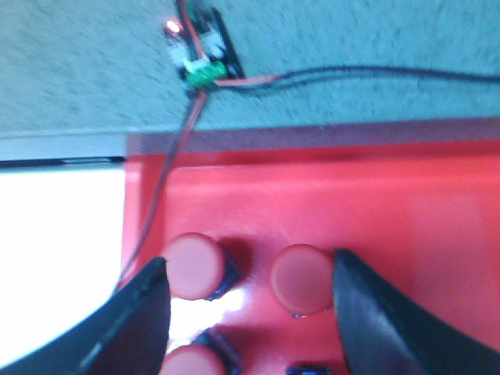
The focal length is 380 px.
- the red tray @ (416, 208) left-right offset from the gripper axis: right by 0.12 m
- the red tray forward offset from the fingertips along the gripper's pointing direction: 0.16 m
